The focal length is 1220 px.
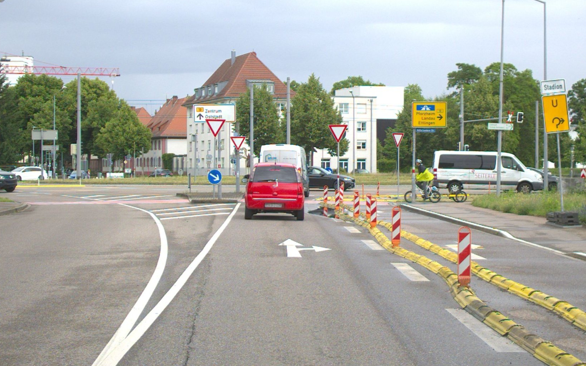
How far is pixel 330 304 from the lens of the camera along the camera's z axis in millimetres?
13275

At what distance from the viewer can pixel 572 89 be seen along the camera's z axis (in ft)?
96.7

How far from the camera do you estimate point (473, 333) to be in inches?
441

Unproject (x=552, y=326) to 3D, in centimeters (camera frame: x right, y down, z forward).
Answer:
(246, 135, 1158)

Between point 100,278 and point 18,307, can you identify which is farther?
point 100,278

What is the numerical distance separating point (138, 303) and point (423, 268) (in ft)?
19.2

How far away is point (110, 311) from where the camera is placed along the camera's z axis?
41.7 feet

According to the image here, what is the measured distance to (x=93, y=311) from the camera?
41.6ft

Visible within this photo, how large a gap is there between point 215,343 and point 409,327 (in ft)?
7.21

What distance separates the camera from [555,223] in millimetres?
30097

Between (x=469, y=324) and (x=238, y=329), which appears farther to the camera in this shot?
(x=469, y=324)

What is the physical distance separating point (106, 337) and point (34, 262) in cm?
899

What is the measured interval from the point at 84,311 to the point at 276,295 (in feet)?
7.94

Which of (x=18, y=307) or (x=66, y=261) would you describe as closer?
(x=18, y=307)

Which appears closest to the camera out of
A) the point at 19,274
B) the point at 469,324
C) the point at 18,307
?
the point at 469,324

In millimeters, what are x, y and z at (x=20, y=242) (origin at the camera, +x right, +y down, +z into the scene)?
(-5532, 1205, 24707)

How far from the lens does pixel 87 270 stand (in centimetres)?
1788

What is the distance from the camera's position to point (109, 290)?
48.6 ft

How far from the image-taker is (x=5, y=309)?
13.0m

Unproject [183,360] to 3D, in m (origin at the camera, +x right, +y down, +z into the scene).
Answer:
(-0.84, 1.36, 9.43)

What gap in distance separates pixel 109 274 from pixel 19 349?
6.89 m

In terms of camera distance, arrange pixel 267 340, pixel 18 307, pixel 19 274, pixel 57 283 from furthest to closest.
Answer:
pixel 19 274, pixel 57 283, pixel 18 307, pixel 267 340

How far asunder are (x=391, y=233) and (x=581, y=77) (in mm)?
6850
